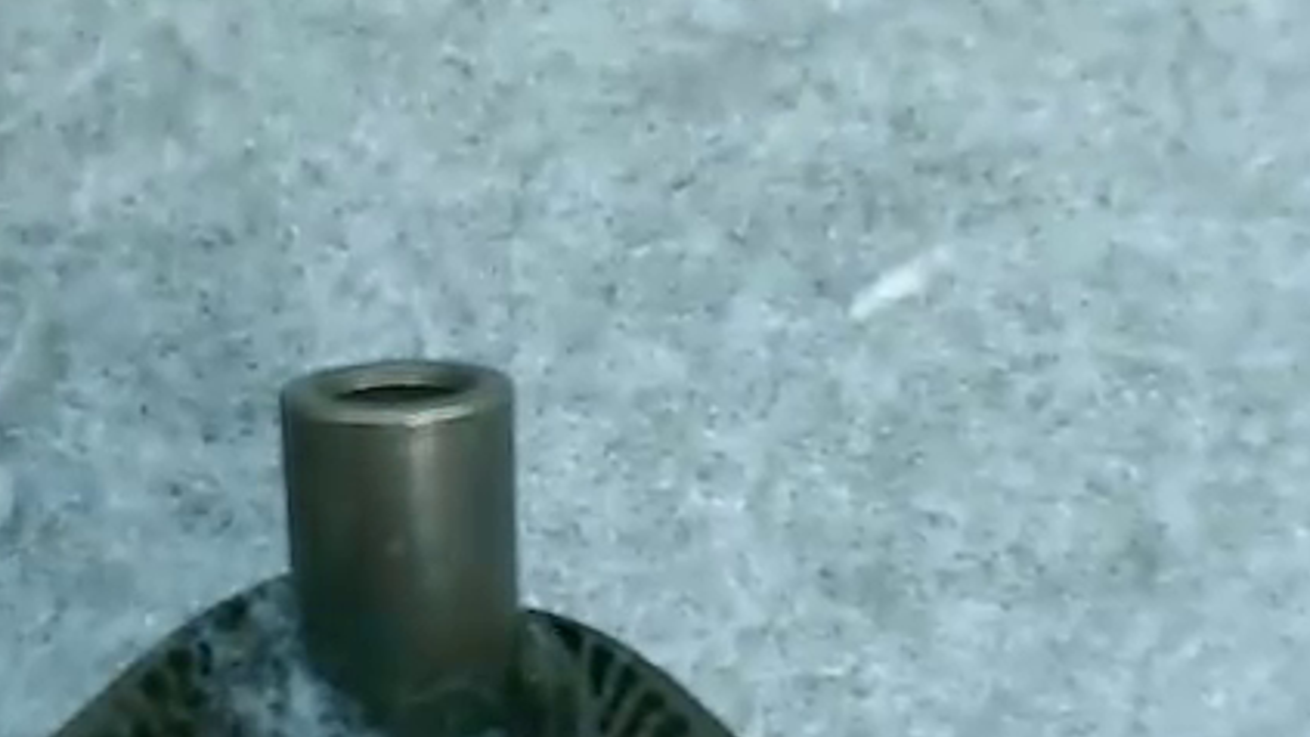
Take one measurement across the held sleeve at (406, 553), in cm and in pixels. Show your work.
True size: about 1.7 cm
Endpoints: (290, 560), (516, 548)
Apparent size = sqrt((516 - 290)^2 + (560 - 548)^2) = 226 px
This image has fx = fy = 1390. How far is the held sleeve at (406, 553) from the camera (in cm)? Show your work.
Depth = focal length * true size / apparent size = 1390 * 1.7 / 226 = 10.5 cm
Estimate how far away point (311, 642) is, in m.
0.108
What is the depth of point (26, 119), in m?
0.164
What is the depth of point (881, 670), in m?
0.153
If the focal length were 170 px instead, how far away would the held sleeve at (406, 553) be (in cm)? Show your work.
Depth = focal length * true size / apparent size = 170 * 1.7 / 226 = 1.3 cm
